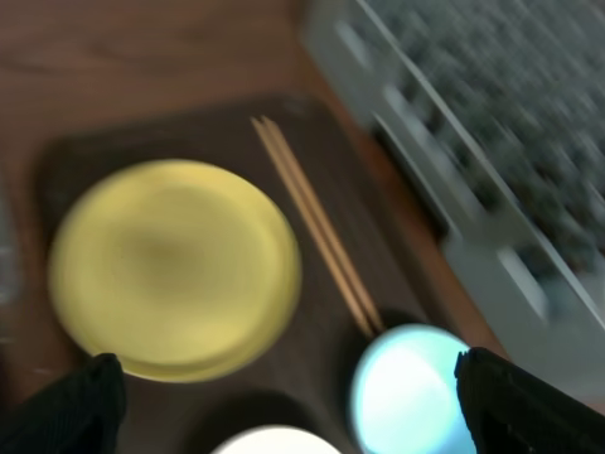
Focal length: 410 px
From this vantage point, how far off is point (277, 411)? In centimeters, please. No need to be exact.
31
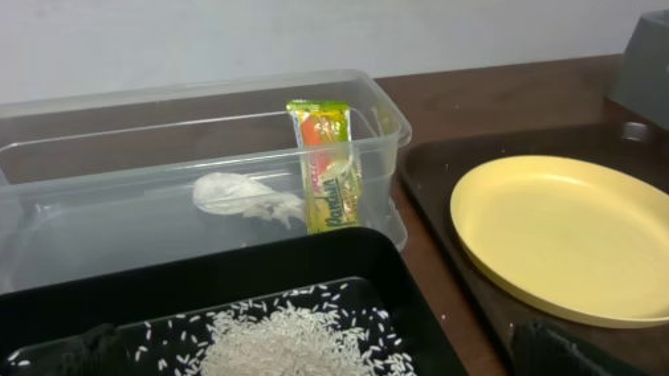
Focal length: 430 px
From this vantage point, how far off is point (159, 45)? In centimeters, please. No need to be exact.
53
